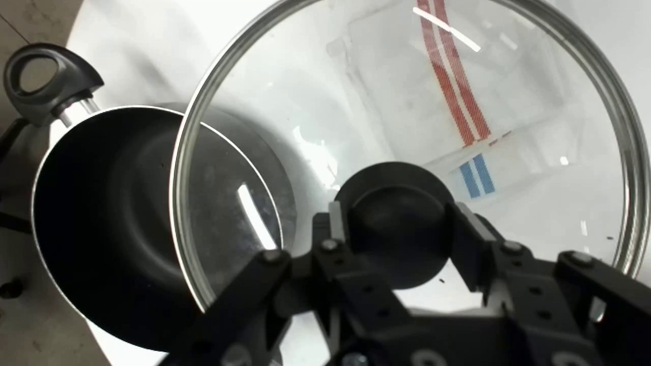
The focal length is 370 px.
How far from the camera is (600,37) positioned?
35.4 cm

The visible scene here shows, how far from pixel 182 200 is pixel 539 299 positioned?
18.0 cm

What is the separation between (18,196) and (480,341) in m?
1.702

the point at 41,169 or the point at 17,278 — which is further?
the point at 17,278

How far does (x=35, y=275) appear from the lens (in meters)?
1.421

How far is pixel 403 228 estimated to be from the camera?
0.496ft

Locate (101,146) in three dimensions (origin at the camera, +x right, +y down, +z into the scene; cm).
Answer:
(-23.1, -3.9, 38.4)

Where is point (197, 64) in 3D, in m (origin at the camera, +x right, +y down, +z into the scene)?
(-0.139, -0.129, 0.402)

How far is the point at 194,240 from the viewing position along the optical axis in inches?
8.71

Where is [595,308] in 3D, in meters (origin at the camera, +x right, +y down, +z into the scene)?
(0.083, 0.038, 0.116)

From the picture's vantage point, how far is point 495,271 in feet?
0.385

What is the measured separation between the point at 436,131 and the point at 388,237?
0.751ft

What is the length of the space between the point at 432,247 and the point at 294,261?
0.060 meters

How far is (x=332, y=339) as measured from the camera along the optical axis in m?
0.112

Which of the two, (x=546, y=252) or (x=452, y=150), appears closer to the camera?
(x=452, y=150)

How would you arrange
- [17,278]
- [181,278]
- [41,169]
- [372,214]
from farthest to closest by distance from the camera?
[17,278]
[181,278]
[41,169]
[372,214]

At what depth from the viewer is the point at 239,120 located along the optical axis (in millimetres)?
413

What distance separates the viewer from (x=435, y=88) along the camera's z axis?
0.343 m

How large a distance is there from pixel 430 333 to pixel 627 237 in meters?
0.169

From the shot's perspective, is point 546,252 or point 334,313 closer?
point 334,313

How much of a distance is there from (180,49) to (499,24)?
0.316 metres

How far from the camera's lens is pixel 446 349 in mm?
77

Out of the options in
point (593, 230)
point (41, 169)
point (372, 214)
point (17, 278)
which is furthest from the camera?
point (17, 278)
